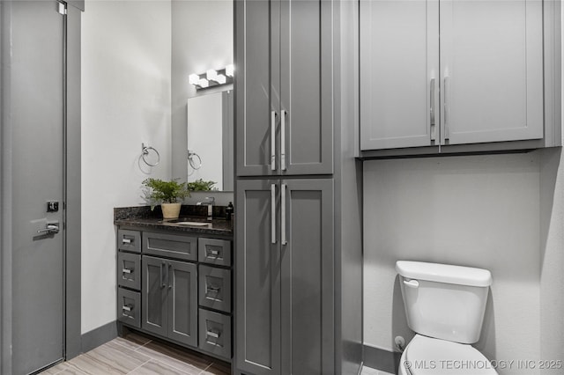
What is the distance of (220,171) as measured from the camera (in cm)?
254

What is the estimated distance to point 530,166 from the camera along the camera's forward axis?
1510 mm

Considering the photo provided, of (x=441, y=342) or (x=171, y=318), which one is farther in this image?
(x=171, y=318)

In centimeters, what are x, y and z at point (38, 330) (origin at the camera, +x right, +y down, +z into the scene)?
(-156, 92, 182)

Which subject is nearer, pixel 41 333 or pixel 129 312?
pixel 41 333

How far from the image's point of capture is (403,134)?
5.10ft

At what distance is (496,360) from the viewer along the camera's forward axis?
1.59m

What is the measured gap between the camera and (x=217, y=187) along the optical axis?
101 inches

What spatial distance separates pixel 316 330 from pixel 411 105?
1.28 metres

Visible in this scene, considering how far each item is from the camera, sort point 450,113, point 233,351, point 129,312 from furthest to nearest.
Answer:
point 129,312
point 233,351
point 450,113

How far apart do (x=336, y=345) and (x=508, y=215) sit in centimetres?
117

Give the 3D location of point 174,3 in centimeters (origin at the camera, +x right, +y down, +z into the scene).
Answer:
(-110, -186, 287)

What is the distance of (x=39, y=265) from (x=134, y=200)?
0.81 meters

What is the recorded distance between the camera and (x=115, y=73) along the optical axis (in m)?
2.33

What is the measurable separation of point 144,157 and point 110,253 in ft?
2.86

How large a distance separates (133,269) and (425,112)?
7.55 ft

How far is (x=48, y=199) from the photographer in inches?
73.8

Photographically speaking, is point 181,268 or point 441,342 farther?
point 181,268

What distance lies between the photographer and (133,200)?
2477 millimetres

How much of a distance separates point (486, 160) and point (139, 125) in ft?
8.66

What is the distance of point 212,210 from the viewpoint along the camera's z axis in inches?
99.7

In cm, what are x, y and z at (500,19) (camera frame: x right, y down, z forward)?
(105, -81, 136)

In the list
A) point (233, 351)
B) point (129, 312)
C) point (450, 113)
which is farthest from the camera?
point (129, 312)
